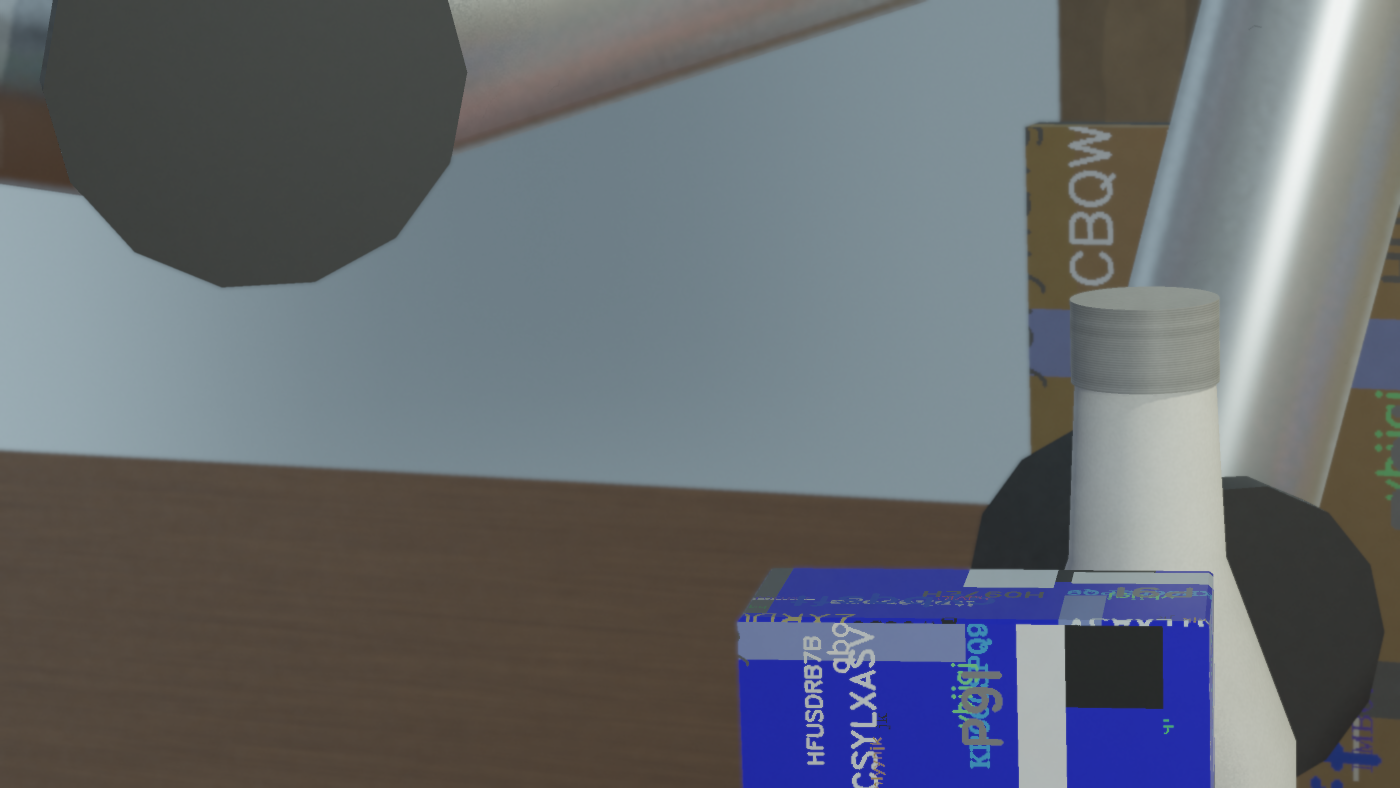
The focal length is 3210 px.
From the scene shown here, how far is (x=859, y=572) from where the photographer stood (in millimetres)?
626

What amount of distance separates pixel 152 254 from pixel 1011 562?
0.304 meters

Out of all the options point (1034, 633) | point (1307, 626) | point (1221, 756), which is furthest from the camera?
point (1307, 626)

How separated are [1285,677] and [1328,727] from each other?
19 mm

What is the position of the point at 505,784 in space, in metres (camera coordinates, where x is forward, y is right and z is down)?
(4.081, -0.247, 0.497)

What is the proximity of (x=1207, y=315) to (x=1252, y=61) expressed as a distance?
0.619 feet

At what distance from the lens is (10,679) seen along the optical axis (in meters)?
4.666

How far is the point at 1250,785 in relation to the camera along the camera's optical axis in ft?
2.105

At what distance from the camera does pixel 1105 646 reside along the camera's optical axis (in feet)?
1.916

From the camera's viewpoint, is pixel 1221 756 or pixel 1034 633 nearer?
pixel 1034 633

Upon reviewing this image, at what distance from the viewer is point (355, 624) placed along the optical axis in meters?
4.908

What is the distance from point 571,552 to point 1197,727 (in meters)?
4.756

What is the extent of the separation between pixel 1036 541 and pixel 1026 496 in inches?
1.01

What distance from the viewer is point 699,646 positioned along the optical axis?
185.38 inches

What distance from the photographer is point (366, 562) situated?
5309 millimetres

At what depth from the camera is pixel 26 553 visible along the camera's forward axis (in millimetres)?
5464

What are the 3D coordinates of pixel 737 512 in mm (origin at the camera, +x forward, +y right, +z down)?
(5578, 65, 206)

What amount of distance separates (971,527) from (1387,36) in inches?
181.66

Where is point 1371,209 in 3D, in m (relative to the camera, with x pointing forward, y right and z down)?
(0.816, 0.171, -0.047)

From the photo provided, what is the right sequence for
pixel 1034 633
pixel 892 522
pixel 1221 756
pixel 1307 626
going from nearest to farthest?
pixel 1034 633
pixel 1221 756
pixel 1307 626
pixel 892 522

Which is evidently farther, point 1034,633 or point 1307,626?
point 1307,626

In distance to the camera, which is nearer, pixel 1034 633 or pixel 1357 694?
pixel 1034 633

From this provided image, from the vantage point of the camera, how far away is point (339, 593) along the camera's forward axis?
5106 mm
